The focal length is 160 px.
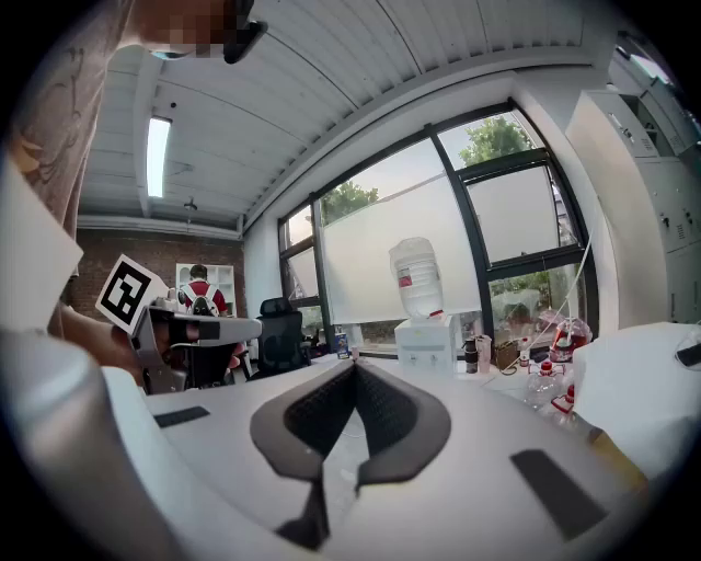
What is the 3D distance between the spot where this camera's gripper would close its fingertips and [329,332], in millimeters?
1937

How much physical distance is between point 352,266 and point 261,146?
177.4 centimetres

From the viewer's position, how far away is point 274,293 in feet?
7.97

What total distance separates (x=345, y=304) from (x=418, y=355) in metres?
1.16

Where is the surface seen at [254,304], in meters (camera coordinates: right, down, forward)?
(-1.770, 0.448, 2.661)

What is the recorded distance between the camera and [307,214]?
2.32m

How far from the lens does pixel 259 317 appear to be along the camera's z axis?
5.197 ft

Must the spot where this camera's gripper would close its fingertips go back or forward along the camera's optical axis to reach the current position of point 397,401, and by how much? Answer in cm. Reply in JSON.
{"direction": "back", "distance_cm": 3.9}

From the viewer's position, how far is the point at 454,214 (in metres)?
1.22

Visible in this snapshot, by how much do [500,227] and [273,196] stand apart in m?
2.72

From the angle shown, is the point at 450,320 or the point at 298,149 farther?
the point at 298,149

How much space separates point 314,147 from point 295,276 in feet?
5.85

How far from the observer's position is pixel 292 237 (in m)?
2.53

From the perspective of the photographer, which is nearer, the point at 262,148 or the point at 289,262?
the point at 262,148

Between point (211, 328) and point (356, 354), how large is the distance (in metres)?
1.70

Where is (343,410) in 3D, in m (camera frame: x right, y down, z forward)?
(-0.007, 0.084, 0.090)

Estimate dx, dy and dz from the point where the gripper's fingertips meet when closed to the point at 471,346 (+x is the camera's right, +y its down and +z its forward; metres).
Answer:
(0.791, 0.405, 0.831)

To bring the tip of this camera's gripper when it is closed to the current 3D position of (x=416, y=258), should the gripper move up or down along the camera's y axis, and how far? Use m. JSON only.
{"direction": "up", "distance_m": 0.165}

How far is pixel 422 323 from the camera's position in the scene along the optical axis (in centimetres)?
83.8

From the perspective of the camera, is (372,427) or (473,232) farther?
(473,232)

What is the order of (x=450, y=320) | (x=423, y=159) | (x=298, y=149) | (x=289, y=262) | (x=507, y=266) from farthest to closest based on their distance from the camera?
1. (x=289, y=262)
2. (x=298, y=149)
3. (x=423, y=159)
4. (x=507, y=266)
5. (x=450, y=320)

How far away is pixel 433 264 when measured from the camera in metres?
0.87

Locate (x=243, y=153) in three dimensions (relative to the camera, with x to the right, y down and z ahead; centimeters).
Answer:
(-130.8, -147.1, 146.4)

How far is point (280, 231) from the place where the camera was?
103.80 inches

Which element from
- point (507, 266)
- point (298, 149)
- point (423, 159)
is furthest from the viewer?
point (298, 149)

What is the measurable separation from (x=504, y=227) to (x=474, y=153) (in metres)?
0.71

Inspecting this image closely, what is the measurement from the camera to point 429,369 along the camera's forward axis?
2.631 feet
